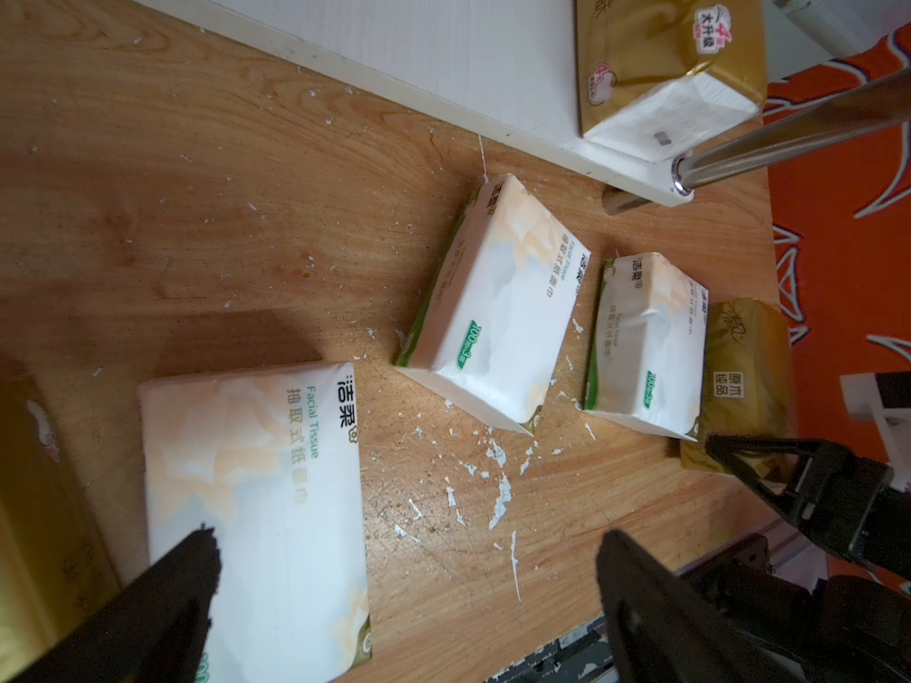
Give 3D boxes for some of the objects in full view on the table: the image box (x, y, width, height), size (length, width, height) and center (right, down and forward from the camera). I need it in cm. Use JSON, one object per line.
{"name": "white tissue pack", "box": [396, 174, 194, 260], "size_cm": [13.0, 8.5, 5.6], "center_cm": [2.1, -2.1, 26.2]}

